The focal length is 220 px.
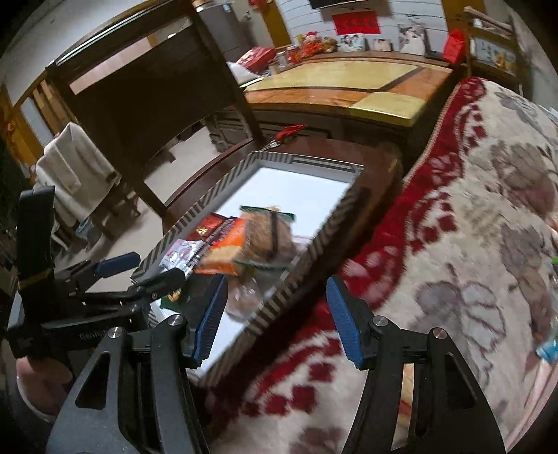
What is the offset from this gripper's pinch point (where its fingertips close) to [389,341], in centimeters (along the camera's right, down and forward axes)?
(4.0, 0.4, -6.7)

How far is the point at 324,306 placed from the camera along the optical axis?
22.7 cm

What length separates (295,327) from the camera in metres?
0.222

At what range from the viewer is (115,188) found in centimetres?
131.1

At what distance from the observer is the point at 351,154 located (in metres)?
0.352

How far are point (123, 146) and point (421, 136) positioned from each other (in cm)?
69.9

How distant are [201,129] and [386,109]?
7.952 ft

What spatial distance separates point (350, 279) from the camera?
0.228 meters

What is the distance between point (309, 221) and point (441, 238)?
180mm

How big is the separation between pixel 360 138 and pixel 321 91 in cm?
23.5

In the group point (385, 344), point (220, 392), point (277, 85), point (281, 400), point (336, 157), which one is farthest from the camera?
point (277, 85)

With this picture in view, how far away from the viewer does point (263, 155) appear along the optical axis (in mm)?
395

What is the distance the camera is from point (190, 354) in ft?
0.203

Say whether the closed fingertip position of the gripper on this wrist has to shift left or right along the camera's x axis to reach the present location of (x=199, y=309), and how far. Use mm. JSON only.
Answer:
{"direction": "left", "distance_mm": 34}

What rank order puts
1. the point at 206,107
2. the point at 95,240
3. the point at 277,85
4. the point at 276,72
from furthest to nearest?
1. the point at 95,240
2. the point at 276,72
3. the point at 277,85
4. the point at 206,107

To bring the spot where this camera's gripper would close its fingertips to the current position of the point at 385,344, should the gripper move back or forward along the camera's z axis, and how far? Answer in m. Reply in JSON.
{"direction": "back", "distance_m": 0.068}

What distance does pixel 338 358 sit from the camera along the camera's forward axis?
180 millimetres

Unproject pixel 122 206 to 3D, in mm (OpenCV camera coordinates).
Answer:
(-1488, -210, 1688)

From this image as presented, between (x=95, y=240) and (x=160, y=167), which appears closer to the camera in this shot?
(x=95, y=240)

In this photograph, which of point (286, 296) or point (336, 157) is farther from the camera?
point (336, 157)

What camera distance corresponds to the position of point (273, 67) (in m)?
1.072

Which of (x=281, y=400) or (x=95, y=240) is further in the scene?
(x=95, y=240)

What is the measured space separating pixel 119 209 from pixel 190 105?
1852 mm

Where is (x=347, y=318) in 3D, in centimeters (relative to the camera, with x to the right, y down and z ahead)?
(3.0, 3.8, 8.2)

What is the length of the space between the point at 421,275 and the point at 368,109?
422 millimetres

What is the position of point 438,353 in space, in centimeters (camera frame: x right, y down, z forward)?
(5.9, 4.6, 5.2)

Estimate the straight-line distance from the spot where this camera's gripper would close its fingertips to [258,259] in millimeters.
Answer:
83
